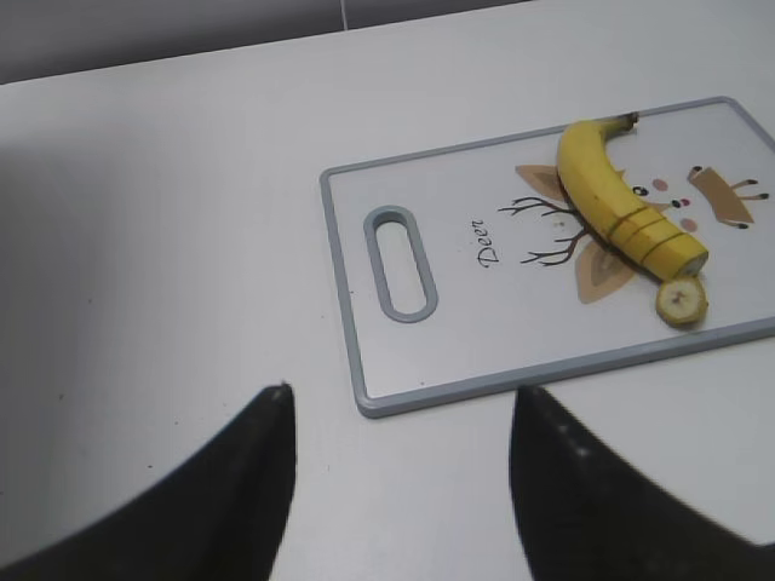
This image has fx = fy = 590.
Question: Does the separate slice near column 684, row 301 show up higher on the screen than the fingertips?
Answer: Yes.

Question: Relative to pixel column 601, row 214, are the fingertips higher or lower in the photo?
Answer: Lower.

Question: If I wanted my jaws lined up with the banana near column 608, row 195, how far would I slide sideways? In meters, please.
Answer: 0.143 m to the right.

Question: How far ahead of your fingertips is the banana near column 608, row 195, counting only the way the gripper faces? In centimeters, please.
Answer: 30.0 cm.

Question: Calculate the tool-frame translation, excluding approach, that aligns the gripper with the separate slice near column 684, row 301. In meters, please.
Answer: 0.178 m to the right, 0.076 m down.

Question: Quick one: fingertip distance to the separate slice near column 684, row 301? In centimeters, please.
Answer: 31.1 cm.

